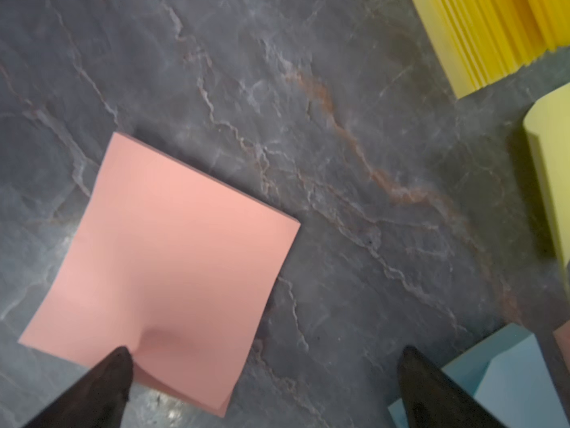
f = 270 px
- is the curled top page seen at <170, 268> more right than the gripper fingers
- Nope.
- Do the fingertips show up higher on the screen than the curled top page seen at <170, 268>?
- Nope.
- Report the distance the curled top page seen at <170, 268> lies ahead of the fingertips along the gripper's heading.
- About 27mm.
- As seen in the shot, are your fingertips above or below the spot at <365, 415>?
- Above.
